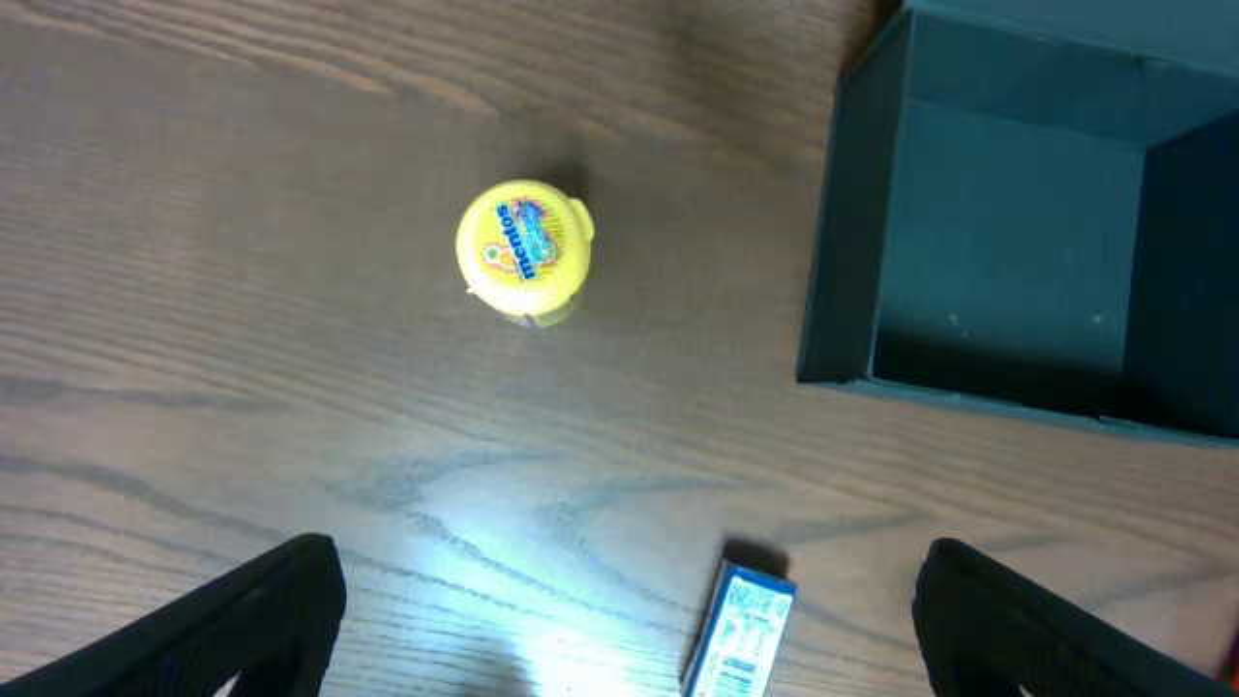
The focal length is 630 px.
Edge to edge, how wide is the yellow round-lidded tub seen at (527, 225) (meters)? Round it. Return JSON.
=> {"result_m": 0.06}
